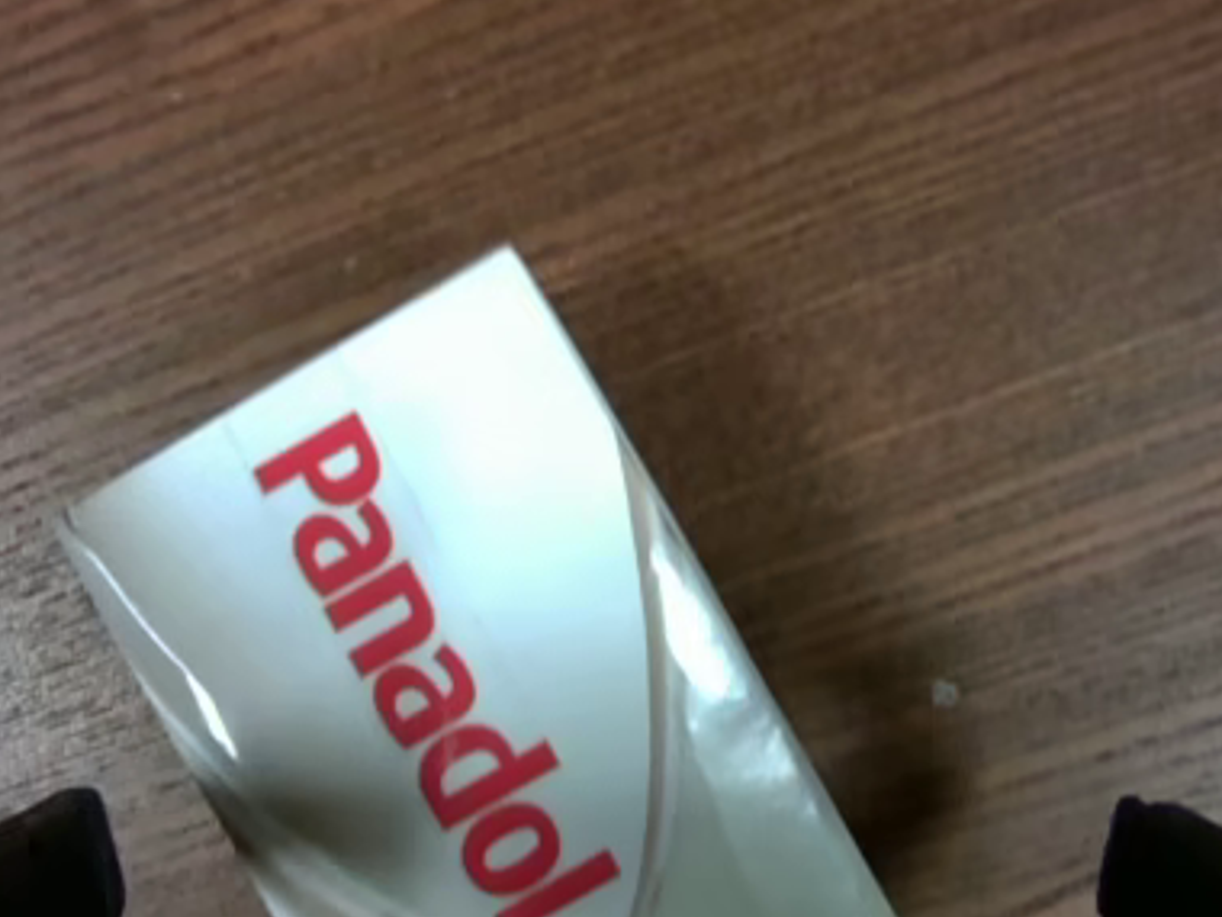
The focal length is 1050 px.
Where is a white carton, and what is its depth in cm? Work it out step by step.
Location: (393, 574)
Edges: (272, 907), (735, 641)
Apparent size = sqrt((735 - 272)^2 + (907 - 641)^2) = 534 px
True size ≈ 4.5 cm
Distance = focal length * true size / apparent size = 1050 * 4.5 / 534 = 8.8 cm
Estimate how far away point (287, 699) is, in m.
0.086
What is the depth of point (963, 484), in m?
0.116
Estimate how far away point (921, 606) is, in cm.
11.6
